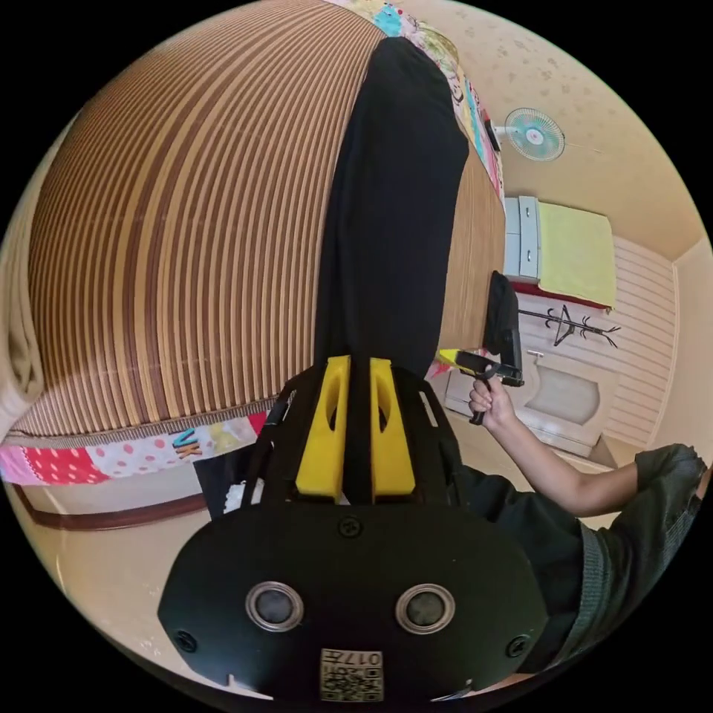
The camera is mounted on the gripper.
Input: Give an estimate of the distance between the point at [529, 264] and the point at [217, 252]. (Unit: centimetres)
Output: ~208.7 cm
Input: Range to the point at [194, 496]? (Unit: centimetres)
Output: ~72.4 cm
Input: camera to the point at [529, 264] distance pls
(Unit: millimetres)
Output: ~1307 mm
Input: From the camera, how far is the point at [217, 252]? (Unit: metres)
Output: ~0.143 m
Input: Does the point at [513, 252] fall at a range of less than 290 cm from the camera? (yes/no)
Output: Yes
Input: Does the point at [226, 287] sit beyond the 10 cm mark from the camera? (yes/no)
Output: Yes
